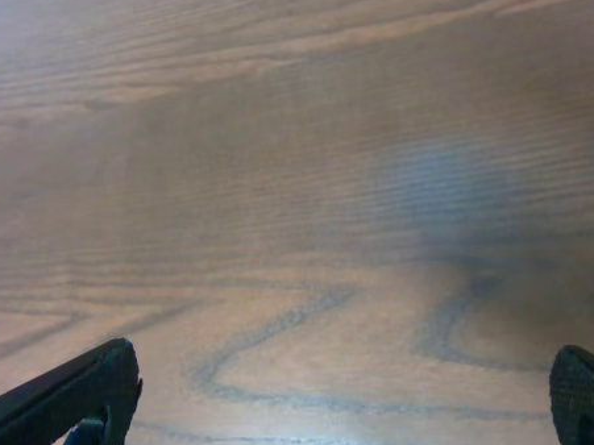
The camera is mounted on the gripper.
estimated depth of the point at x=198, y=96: 350 millimeters
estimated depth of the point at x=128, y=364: 97 millimeters
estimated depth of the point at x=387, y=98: 286 millimeters
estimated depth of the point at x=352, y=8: 326 millimeters
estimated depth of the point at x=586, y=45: 248 millimeters
